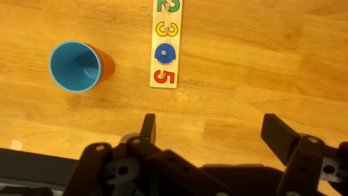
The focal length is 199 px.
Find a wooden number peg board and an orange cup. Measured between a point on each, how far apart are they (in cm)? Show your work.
Wooden number peg board: pixel (164, 65), depth ≈ 40.1 cm
Orange cup: pixel (109, 65), depth ≈ 37.7 cm
Gap across the image ≈ 10.4 cm
Depth gap = 40.1 - 37.7 = 2.4 cm
Total distance = sqrt(gap across the image^2 + depth gap^2) = sqrt(10.4^2 + 2.4^2) = 10.7 cm
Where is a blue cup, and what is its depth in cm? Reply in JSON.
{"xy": [73, 67], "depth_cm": 37.7}
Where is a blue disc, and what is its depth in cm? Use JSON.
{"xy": [164, 53], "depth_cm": 38.7}
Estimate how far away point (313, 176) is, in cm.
8.2
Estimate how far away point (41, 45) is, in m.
0.408
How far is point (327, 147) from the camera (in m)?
0.114
